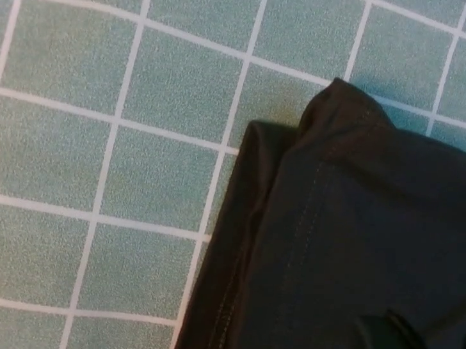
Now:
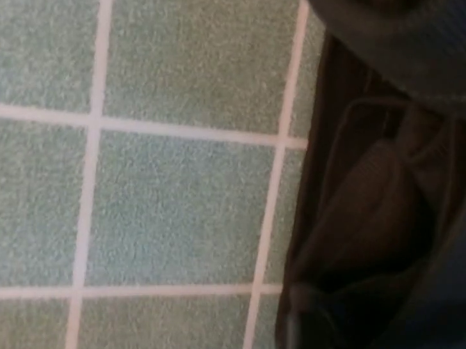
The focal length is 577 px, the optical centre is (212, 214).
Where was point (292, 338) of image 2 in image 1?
on the gripper
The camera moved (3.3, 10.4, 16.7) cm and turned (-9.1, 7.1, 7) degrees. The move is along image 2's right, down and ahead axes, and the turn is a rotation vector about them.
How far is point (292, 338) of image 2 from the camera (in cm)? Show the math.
Same point in image 1: it moves with the camera, so can't triangulate
Estimated depth ≈ 10.4 cm
